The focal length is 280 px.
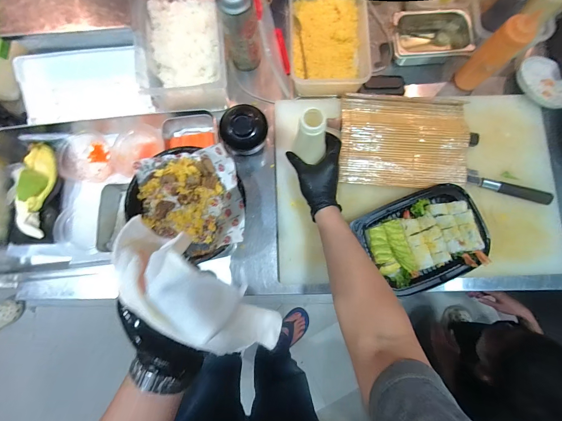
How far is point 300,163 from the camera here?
512mm

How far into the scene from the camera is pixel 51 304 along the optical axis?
1373 mm

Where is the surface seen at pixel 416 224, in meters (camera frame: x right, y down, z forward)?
(0.265, 0.027, 0.529)

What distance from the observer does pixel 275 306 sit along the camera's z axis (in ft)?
4.625

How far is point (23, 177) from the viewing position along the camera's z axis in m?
0.538

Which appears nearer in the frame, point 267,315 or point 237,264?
point 267,315

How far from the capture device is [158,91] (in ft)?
1.727

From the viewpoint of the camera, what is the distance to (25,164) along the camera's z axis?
1.828 feet

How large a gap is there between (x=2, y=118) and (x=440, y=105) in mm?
928

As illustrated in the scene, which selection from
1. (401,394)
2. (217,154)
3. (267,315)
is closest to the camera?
(401,394)

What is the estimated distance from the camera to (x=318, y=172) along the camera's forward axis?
0.488m

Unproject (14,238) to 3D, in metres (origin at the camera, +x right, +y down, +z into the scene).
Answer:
(-0.523, 0.055, 0.559)

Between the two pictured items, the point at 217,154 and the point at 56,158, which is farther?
the point at 56,158

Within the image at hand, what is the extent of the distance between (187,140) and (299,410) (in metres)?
0.726

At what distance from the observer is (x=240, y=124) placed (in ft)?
1.737

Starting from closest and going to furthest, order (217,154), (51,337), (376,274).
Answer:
(376,274), (217,154), (51,337)

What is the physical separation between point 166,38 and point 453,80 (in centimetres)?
62.6

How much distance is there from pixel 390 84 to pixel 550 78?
35.2 cm

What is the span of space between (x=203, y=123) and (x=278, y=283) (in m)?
0.370

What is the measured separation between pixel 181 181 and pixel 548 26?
79.3 centimetres

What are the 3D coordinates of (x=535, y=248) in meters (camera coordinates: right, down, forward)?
(0.514, 0.076, 0.542)

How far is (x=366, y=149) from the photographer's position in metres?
0.577

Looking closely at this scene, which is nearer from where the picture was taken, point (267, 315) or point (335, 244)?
point (267, 315)
